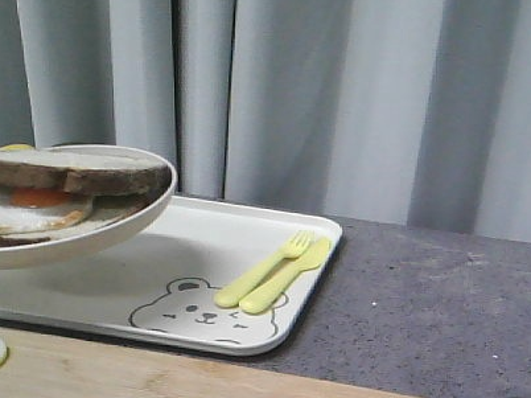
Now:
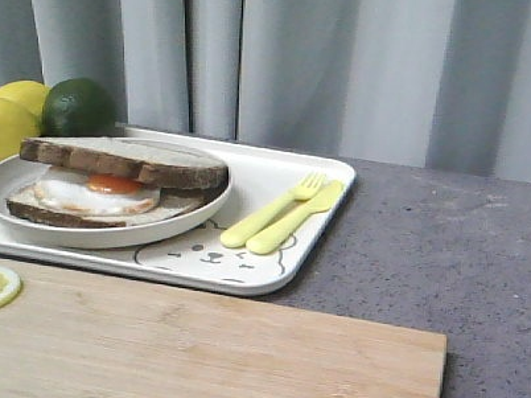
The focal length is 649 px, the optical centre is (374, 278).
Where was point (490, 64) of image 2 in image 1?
[469, 127]
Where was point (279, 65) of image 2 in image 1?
[266, 127]
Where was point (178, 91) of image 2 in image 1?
[167, 152]
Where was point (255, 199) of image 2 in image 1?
[247, 258]
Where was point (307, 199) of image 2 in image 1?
[296, 256]
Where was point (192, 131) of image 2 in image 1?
[180, 189]
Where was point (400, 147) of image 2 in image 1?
[384, 205]
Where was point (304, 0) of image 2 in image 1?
[290, 67]
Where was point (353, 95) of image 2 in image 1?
[337, 155]
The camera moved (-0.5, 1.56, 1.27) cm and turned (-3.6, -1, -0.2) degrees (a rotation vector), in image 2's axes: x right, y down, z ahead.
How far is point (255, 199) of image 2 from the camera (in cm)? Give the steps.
Same point in image 1: (247, 258)
Lens distortion: small
With the camera's turn undone = (247, 258) rotated by (3.6, 1, 0.2) degrees = (258, 217)
Shift in y = 217 - 199 = 18 px
Pixels from centre = 217 - 278 = -61 px
Depth = (focal length * move down - pixels from centre * move ahead) / shift = (649 * 1.56 - (-61) * 1.27) / 18 = (1012.44 - (-77.47)) / 18 = 1089.91 / 18 = 60.6 cm
